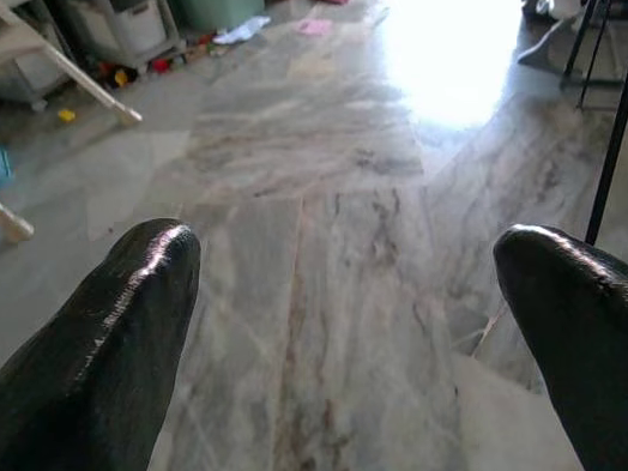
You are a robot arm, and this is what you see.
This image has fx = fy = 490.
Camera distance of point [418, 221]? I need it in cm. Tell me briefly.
It's about 112.4 centimetres away.
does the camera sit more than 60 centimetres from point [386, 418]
yes
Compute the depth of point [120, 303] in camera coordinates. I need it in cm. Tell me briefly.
6.8 centimetres, roughly.
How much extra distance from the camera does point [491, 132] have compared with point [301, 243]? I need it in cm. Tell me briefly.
Roughly 19.7 centimetres.
